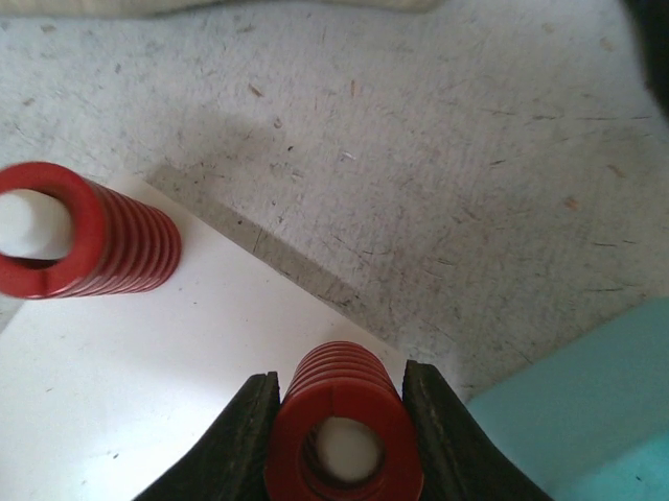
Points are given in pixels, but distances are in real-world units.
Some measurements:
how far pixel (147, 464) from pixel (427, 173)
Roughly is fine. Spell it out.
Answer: Six inches
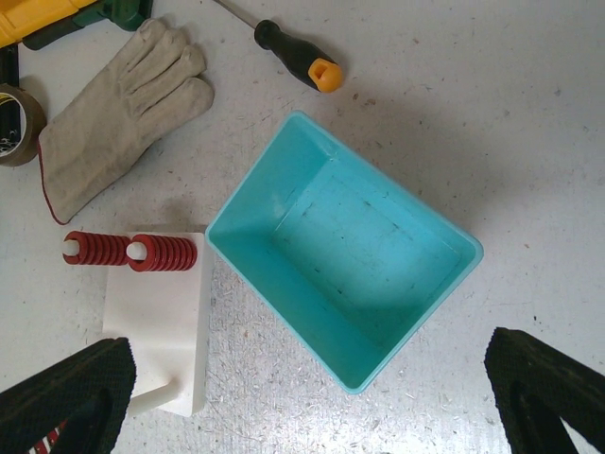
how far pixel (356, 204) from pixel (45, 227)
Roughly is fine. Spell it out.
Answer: Fifteen inches
